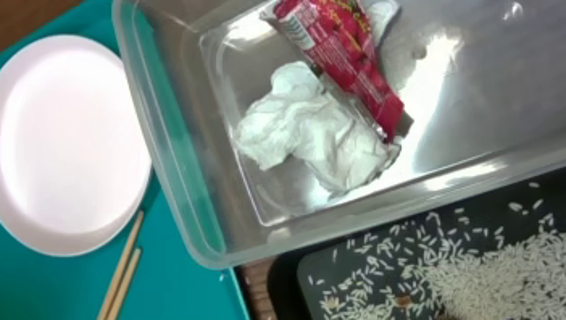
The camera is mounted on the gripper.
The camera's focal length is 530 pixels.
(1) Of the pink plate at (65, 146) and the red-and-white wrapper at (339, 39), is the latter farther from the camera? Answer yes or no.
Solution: no
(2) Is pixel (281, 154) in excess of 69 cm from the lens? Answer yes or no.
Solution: no
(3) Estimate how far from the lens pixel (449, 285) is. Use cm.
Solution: 35.7 cm
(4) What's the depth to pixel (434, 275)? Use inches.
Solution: 14.1 in
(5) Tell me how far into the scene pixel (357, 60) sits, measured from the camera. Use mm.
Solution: 344 mm
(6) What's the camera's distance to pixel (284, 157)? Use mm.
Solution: 369 mm
